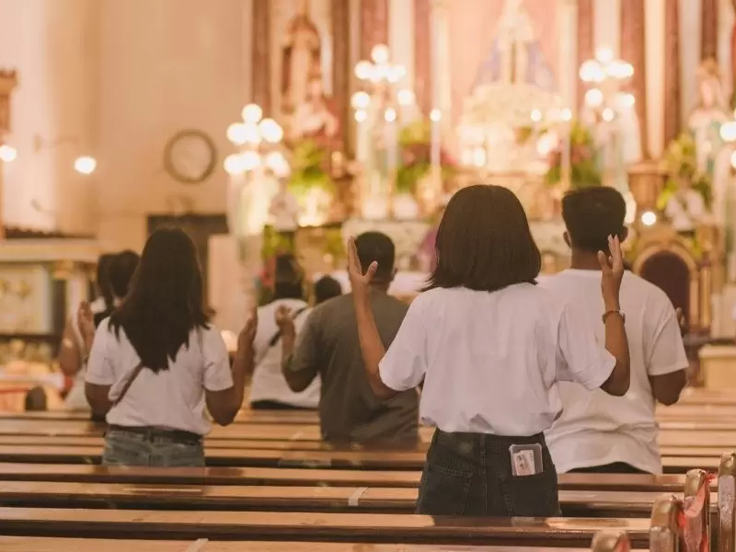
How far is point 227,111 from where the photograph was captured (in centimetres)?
2106

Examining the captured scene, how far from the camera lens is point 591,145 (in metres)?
17.5

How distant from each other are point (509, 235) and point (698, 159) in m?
14.9

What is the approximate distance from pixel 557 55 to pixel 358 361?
1387cm

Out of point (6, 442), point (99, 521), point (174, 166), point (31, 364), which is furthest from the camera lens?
point (174, 166)

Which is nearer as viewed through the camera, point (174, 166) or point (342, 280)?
point (342, 280)

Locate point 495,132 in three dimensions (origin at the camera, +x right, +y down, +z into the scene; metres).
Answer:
(1.59, -1.80, 17.88)

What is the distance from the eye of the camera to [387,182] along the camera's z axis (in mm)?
17780

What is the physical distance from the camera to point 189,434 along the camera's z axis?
5146 millimetres

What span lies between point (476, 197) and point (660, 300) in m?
1.13

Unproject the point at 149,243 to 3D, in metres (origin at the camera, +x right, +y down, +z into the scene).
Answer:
(-0.76, -0.11, 4.98)

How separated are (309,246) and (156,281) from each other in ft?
39.9

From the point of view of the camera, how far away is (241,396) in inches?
204

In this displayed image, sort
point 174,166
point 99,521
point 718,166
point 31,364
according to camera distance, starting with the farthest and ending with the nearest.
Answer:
point 174,166
point 718,166
point 31,364
point 99,521

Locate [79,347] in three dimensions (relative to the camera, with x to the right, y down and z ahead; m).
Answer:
(-1.53, 0.38, 7.62)

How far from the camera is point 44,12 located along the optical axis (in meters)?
20.1

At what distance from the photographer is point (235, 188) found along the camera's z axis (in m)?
17.3

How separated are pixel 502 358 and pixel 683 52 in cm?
1644

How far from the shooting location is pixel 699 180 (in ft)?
57.0

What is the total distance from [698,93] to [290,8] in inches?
223

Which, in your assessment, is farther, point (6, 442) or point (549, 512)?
point (6, 442)

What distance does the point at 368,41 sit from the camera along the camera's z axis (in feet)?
63.6

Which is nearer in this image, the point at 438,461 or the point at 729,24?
the point at 438,461
